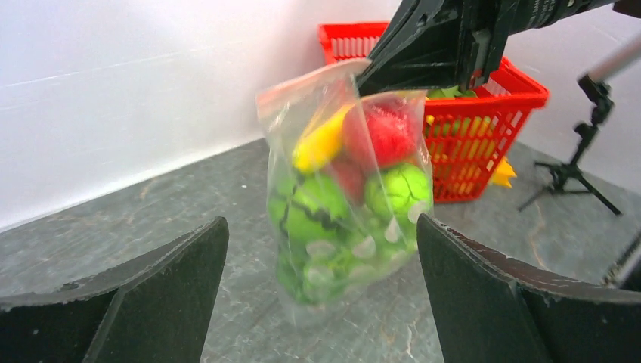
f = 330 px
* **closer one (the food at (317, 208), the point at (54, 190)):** The food at (317, 208).
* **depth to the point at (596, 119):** 55 cm.
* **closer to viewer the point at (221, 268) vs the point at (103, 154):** The point at (221, 268).
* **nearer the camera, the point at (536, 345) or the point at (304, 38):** The point at (536, 345).
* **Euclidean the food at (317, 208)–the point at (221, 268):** 17 cm.
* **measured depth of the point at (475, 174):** 59 cm.
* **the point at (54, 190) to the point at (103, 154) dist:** 11 cm.
